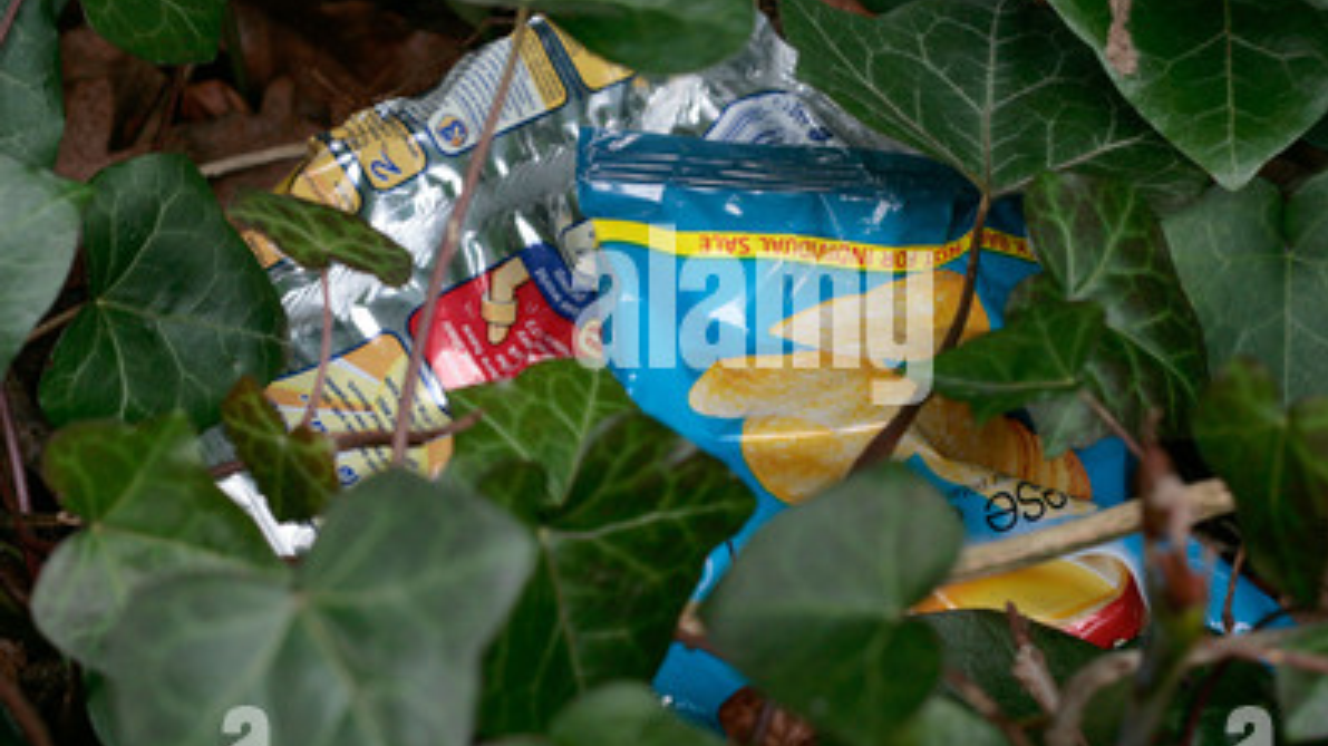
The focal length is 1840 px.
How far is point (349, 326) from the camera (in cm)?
52.7
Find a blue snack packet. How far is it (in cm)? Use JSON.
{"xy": [831, 352], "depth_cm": 49.3}
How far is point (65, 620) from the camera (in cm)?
36.5
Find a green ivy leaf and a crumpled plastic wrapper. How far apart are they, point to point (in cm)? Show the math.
Green ivy leaf: pixel (326, 657), depth ≈ 32.6 cm
Crumpled plastic wrapper: pixel (500, 239), depth ≈ 52.8 cm
Offset in the image plane ≈ 8.7 cm
Depth offset = 52.8 - 32.6 = 20.2 cm
Total distance = √(offset in the image plane² + depth offset²) = √(8.7² + 20.2²) = 22.0 cm
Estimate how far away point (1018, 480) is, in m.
0.492
